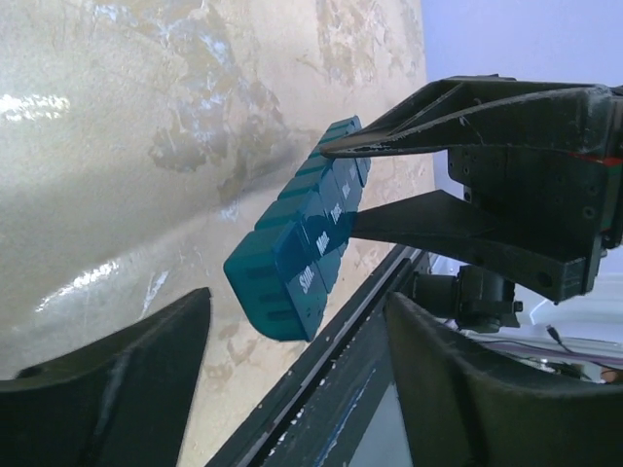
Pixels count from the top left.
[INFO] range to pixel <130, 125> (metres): 0.185
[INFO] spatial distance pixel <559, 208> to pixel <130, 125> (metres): 0.203
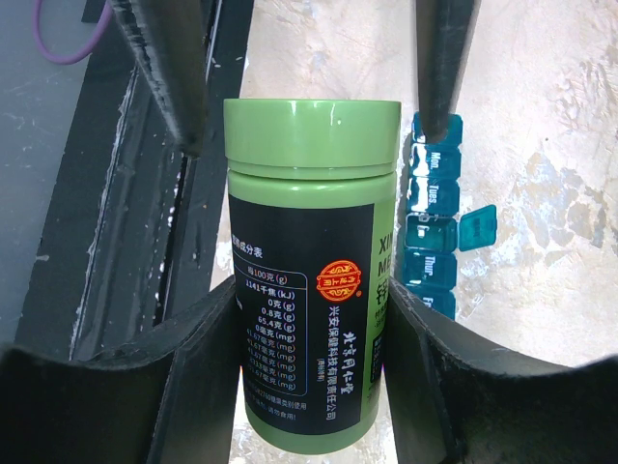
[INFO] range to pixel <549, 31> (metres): 0.345
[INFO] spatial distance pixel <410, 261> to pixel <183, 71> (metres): 0.221
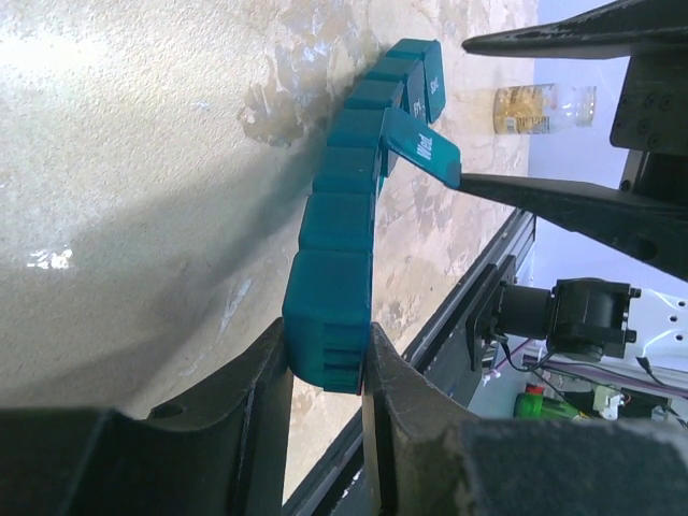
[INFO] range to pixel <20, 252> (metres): 0.102
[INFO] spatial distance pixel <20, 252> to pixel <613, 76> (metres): 0.740
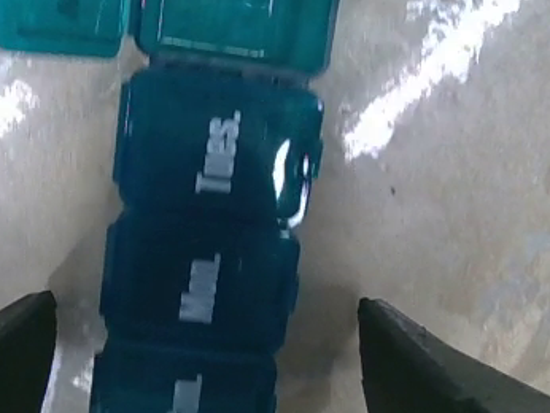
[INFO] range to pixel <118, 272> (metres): 0.127
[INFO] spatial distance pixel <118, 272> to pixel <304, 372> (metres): 0.061
